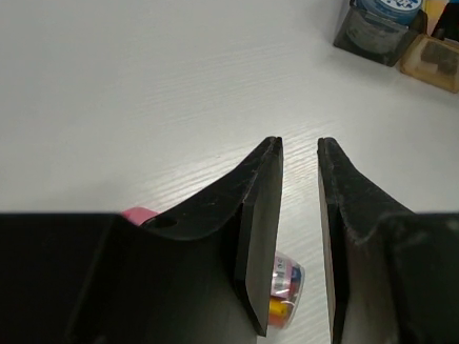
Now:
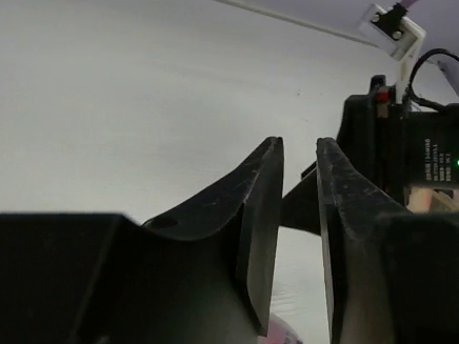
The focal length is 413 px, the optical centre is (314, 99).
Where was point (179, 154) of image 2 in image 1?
[116, 85]
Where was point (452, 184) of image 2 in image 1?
moved
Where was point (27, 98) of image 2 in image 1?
out of view
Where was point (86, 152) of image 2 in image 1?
out of view
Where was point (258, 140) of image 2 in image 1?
[213, 39]
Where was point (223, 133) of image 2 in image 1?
[167, 42]
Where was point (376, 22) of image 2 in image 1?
moved
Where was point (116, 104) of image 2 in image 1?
[19, 47]
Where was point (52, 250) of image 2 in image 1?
on the gripper
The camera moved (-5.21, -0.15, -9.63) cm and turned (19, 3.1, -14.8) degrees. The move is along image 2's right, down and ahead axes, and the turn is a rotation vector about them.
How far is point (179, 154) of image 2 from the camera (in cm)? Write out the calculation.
Same point in image 1: (116, 85)
Lens distortion: small
Without the rotation = (116, 85) rotated by (-19, -3.1, 14.8) degrees = (75, 168)
Parallax in x = 75 - 179 = -104 px
Pixels from centre = 75 - 314 = -239 px
Depth = (focal length · move right - pixels from centre · move ahead) / parallax = (413 · (-5.21) - (-239) · (-9.63)) / (-104) = (-2151.73 - 2301.57) / (-104) = -4453.3 / (-104) = 42.8 cm
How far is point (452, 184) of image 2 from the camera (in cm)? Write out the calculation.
Same point in image 1: it moved, so can't triangulate
Depth ≈ 26.3 cm
